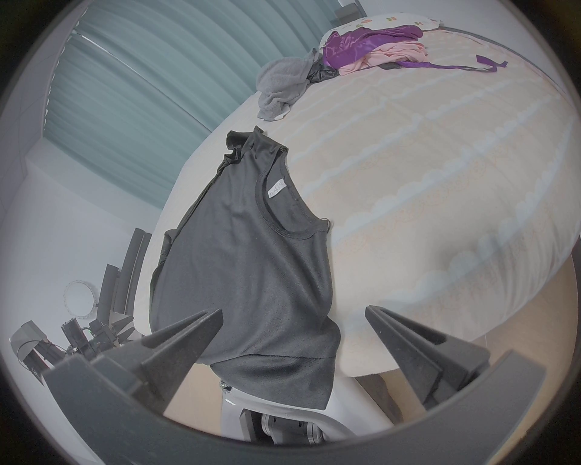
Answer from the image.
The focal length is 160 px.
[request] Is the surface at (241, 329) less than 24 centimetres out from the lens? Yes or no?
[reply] yes
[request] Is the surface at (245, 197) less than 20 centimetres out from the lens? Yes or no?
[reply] no
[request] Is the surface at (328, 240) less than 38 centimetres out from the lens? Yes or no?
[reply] yes
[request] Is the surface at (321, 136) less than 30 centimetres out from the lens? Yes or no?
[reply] yes
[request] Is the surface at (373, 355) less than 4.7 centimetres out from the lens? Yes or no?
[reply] no
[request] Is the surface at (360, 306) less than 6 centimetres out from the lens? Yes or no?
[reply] no
